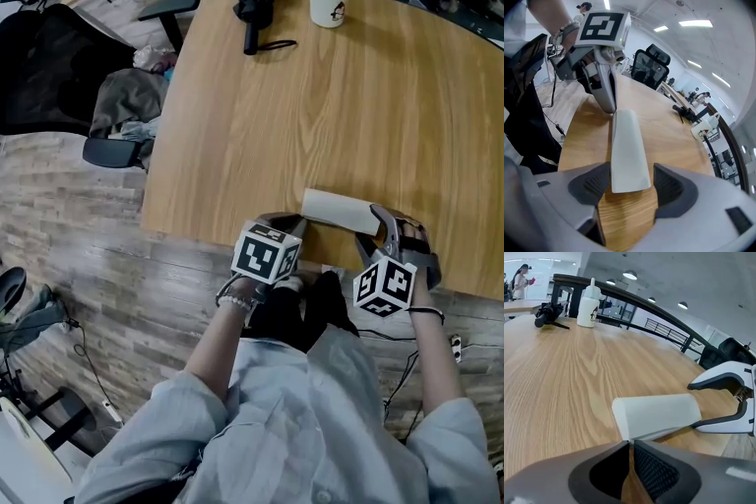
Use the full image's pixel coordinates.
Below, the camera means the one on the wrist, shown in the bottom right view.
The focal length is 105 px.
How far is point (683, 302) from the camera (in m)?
3.83
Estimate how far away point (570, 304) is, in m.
0.53
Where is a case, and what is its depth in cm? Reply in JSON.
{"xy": [655, 415], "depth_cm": 13.2}
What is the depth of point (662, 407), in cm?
14.4
